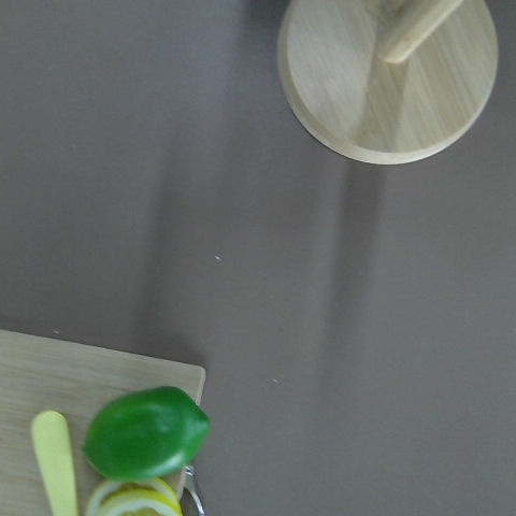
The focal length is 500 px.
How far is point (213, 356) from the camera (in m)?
0.333
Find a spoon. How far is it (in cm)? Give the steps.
Position in the image: (51, 440)
Endpoints: (38, 467), (72, 461)
Apparent span = √((72 − 38)² + (467 − 461)²) = 35 px
True span ≈ 2.1 cm
Depth = focal length × true span ÷ apparent span = 500 × 2.1 ÷ 35 = 30.0 cm
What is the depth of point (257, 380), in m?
0.333
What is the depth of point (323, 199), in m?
0.339
